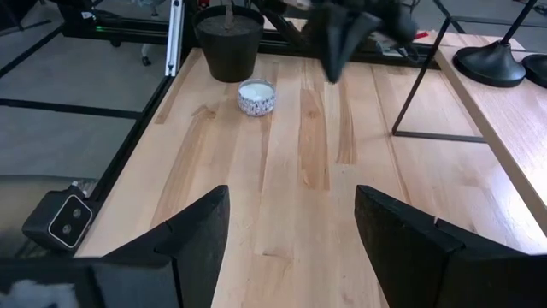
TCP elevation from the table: 20.5 cm
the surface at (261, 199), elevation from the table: 0.0 cm
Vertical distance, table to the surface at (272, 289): 0.0 cm
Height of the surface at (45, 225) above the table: 5.5 cm
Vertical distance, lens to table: 29.8 cm
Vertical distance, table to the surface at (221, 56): 5.5 cm
